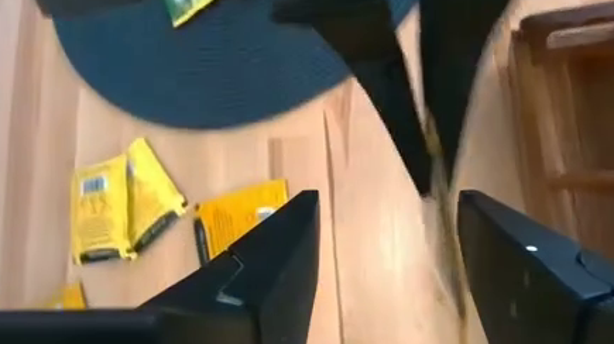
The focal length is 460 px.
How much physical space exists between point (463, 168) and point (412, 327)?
0.102m

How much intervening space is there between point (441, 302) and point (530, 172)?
0.094 meters

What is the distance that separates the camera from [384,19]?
0.374 ft

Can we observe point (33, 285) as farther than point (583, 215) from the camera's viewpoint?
Yes

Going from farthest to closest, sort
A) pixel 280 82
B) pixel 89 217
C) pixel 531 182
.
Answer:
pixel 89 217, pixel 280 82, pixel 531 182

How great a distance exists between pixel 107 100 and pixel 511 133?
1.039 ft

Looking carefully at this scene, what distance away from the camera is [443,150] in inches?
5.49

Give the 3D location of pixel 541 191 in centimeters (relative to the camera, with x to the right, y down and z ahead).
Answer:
(13.5, 1.1, 25.4)

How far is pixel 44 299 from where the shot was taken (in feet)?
1.274

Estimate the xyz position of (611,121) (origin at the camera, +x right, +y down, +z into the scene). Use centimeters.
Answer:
(17.6, -2.8, 24.7)

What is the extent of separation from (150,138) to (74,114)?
0.276 feet

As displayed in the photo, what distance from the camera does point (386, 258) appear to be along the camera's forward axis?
0.292 metres

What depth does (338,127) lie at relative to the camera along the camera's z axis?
0.316 m

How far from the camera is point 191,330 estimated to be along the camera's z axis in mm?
40

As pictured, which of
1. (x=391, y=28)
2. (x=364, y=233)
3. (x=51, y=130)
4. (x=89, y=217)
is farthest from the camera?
(x=51, y=130)

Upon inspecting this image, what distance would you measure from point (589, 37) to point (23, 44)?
469 millimetres

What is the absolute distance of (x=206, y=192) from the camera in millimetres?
348

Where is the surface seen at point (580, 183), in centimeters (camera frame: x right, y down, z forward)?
(14.4, 0.7, 22.9)

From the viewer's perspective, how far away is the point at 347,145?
1.022 ft

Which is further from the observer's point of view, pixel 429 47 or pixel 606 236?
pixel 606 236

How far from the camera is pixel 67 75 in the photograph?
418 millimetres

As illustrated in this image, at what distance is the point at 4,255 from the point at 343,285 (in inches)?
11.57
